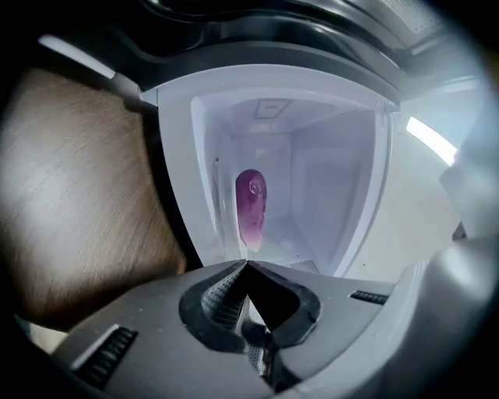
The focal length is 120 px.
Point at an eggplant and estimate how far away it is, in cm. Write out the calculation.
Pixel: (252, 208)
Opposite edges: (237, 210), (265, 210)
Span in pixels = 265 − 237 = 28 px
Real span ≈ 3.7 cm
Depth = focal length × real span ÷ span in pixels = 120 × 3.7 ÷ 28 = 15.9 cm
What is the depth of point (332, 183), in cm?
17.0
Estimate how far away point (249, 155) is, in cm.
31.8
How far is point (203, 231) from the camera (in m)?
0.112
